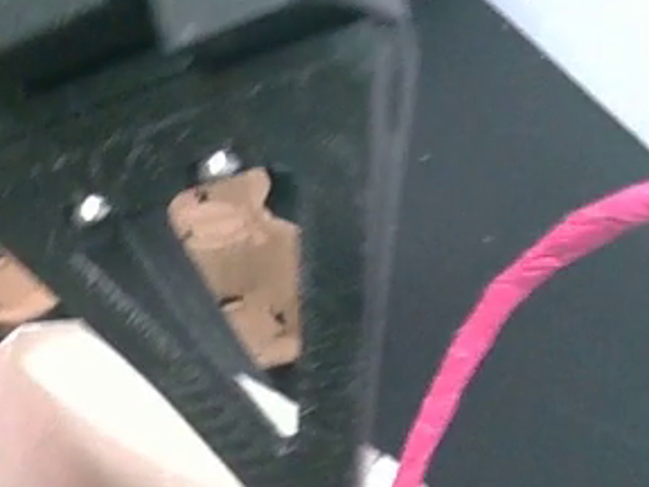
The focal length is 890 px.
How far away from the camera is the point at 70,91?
122 mm

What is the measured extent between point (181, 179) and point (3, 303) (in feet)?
1.31

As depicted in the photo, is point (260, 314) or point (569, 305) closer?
point (260, 314)

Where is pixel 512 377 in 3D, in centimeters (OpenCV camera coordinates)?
(11.2, 8.3, 56.0)

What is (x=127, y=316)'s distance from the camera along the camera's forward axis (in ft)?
0.45

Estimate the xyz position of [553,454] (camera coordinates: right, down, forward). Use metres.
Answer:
(0.129, 0.122, 0.527)

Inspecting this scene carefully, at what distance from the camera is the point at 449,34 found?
827mm

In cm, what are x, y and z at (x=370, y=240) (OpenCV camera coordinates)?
(0.6, 0.0, 13.0)

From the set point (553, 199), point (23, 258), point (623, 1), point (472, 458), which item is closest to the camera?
point (23, 258)

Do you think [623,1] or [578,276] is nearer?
[578,276]

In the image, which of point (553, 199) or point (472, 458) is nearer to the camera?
point (472, 458)

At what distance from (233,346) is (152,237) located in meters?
0.02

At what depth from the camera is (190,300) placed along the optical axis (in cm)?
14.7

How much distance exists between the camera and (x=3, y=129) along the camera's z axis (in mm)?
125

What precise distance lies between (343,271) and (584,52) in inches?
29.72

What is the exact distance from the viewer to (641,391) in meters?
0.58

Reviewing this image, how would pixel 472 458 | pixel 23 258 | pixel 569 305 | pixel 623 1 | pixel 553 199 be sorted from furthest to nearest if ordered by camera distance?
pixel 623 1 > pixel 553 199 > pixel 569 305 > pixel 472 458 > pixel 23 258

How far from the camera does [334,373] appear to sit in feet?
0.45

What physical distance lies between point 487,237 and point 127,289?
1.733ft

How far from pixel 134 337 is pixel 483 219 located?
54.0 centimetres

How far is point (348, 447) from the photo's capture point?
0.14 m

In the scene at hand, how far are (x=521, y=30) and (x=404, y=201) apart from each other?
1.001 ft

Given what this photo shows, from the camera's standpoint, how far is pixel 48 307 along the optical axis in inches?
17.70
